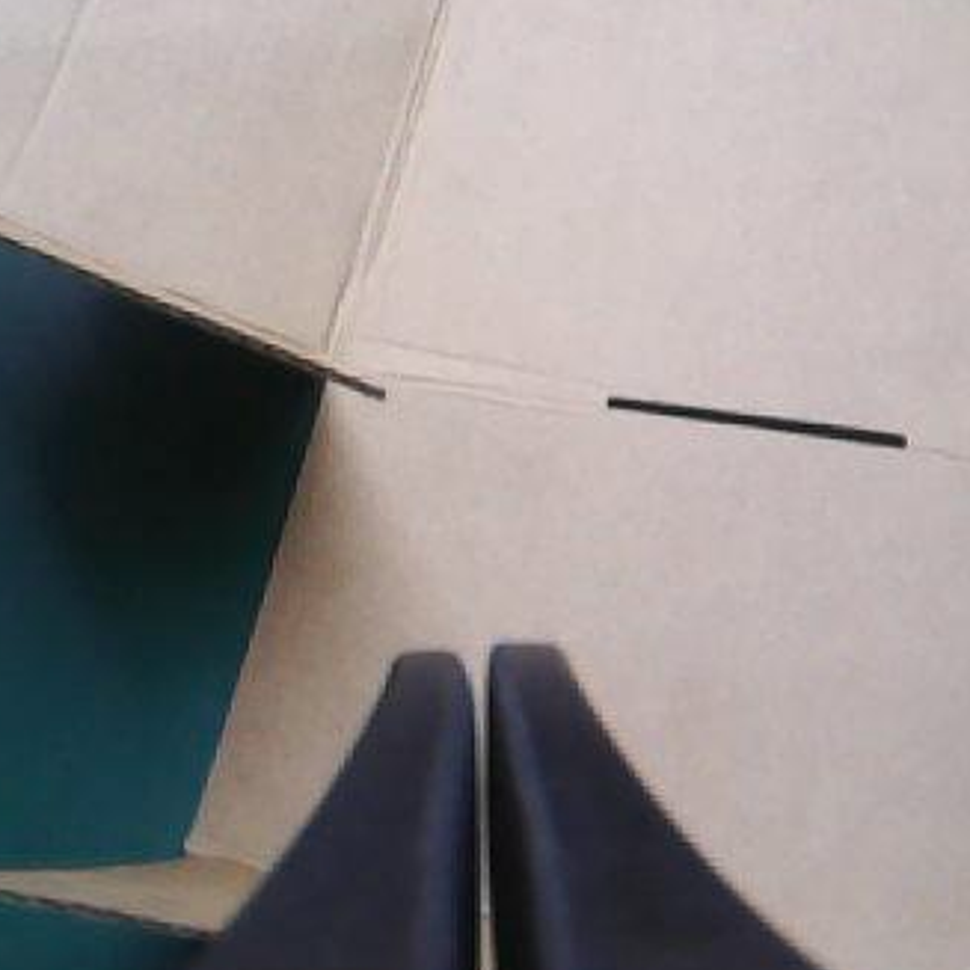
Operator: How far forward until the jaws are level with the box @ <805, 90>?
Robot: ~22.9 cm
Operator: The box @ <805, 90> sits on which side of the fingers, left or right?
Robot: right
